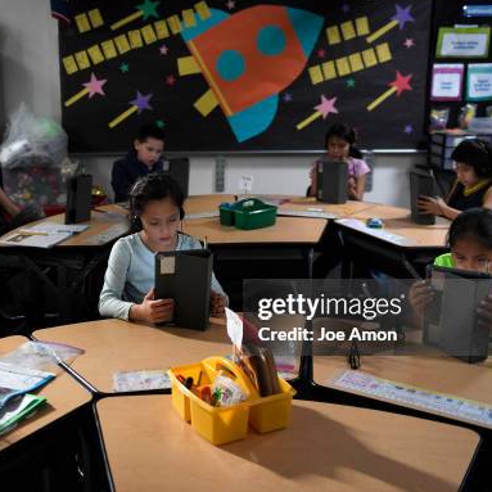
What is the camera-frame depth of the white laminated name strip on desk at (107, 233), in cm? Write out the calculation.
Edge pixels: (88, 245), (127, 223)
Actual span across the line of sight ≈ 22.2 cm
Apparent span = √((127 - 88)² + (245 - 223)²) = 45 px
Focal length ≈ 650 px
Distance from the camera = focal length · actual span / apparent span = 650 · 22.2 / 45 = 320.7 cm
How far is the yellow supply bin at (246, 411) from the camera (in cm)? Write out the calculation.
Edge pixels: (171, 395), (294, 395)
Actual span across the line of sight ≈ 26.6 cm
Apparent span = 294 - 171 = 123 px
Distance from the camera = focal length · actual span / apparent span = 650 · 26.6 / 123 = 140.6 cm
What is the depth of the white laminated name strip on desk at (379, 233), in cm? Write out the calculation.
Edge pixels: (340, 218), (413, 245)
Actual span across the line of sight ≈ 38.8 cm
Apparent span = √((413 - 340)² + (245 - 218)²) = 78 px
Distance from the camera = focal length · actual span / apparent span = 650 · 38.8 / 78 = 323.3 cm
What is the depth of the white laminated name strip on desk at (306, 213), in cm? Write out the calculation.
Edge pixels: (277, 212), (335, 216)
Actual span across the line of sight ≈ 34.0 cm
Apparent span = √((335 - 277)² + (216 - 212)²) = 58 px
Distance from the camera = focal length · actual span / apparent span = 650 · 34.0 / 58 = 381.0 cm
